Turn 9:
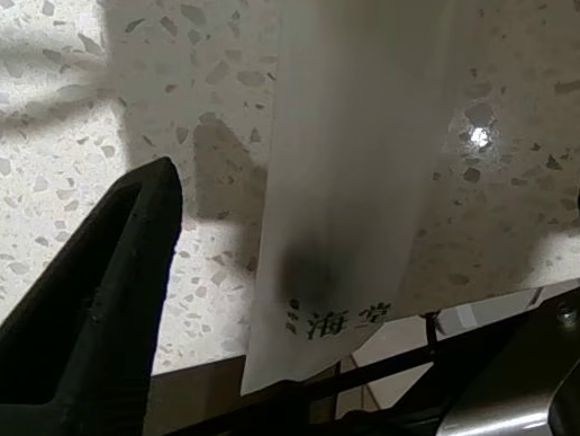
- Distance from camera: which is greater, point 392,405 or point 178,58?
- Point 392,405.
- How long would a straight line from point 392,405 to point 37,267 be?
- Approximately 20.3 centimeters.
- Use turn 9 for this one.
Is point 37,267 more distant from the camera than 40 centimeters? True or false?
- False.
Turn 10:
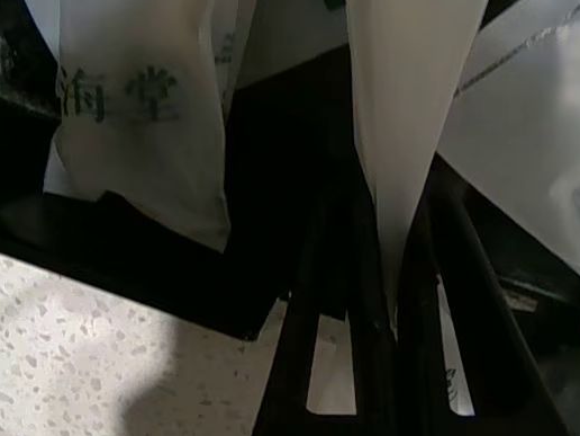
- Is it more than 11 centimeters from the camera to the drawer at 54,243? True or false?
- True.
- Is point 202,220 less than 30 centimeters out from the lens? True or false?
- True.
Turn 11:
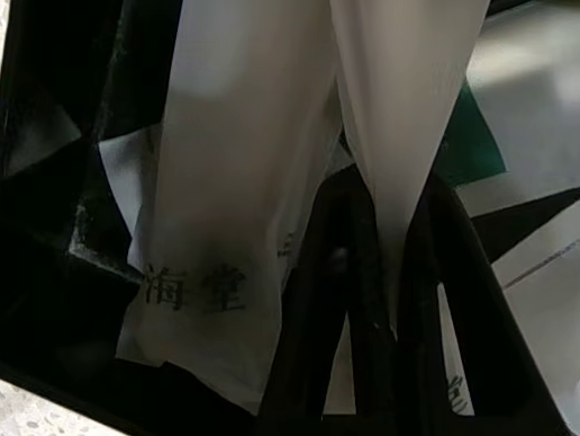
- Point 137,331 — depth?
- Approximately 16.2 centimeters.
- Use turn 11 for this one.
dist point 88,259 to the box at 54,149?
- Approximately 3.9 centimeters.
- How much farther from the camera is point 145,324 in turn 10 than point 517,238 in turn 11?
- 7.1 centimeters.
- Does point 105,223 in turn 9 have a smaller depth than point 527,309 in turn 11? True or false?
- True.
